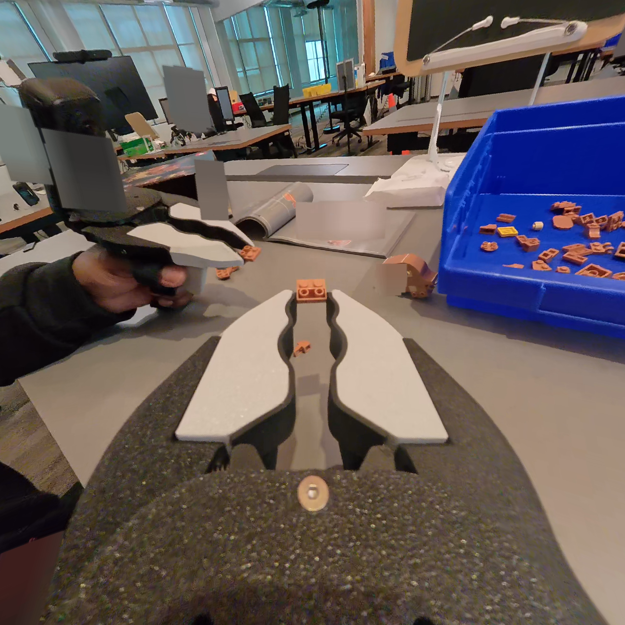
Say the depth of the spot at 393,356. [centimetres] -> 8.7 cm
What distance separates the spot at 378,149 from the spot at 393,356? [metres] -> 4.732 m
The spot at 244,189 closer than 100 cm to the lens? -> yes
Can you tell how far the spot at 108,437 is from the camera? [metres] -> 0.200 m
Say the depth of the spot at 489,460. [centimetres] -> 5.9 cm
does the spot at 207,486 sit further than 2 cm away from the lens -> yes
